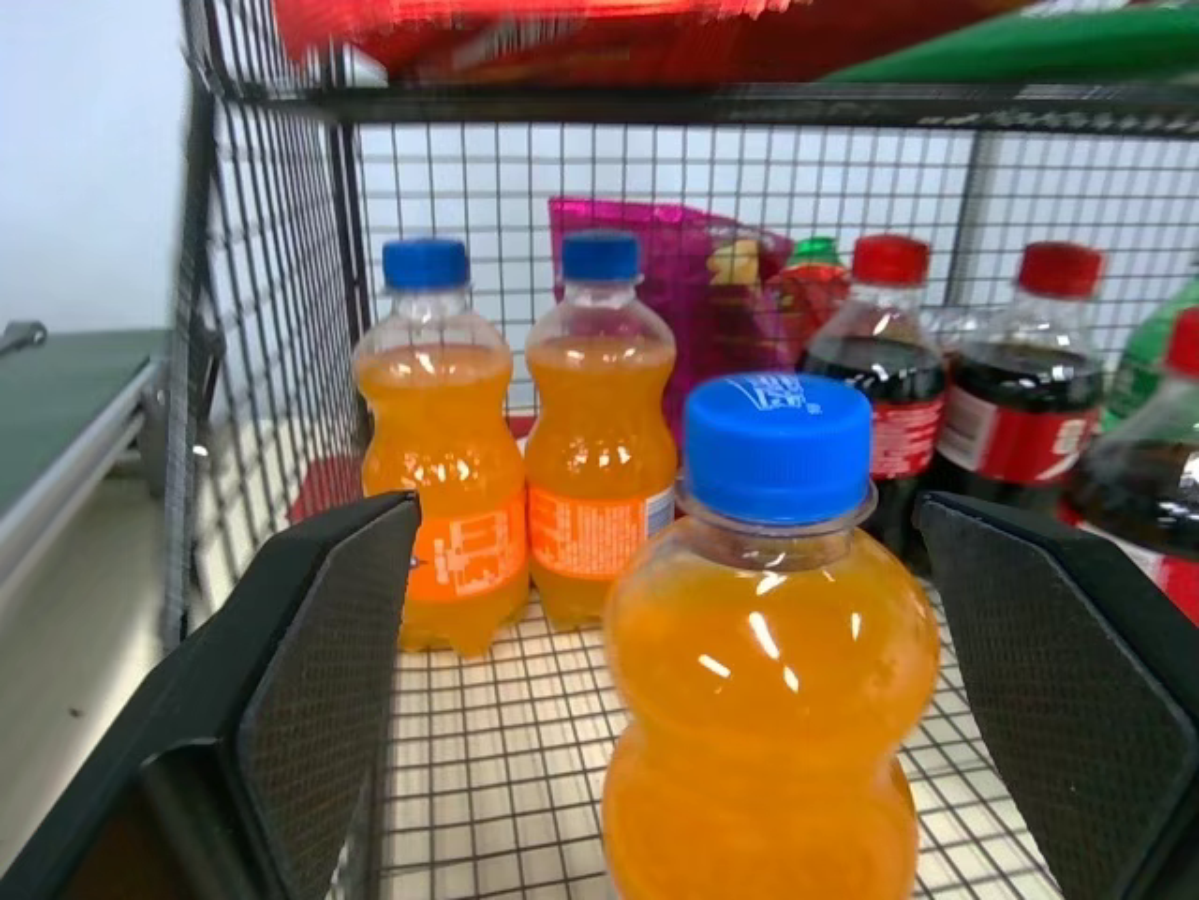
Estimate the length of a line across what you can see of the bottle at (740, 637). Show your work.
Actual size ≈ 5.6 cm
Opposite edges: (605, 635), (937, 642)
Apparent size = √((937 − 605)² + (642 − 635)²) = 332 px
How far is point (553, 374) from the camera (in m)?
0.266
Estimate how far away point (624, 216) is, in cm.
42.4
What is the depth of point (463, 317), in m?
0.266
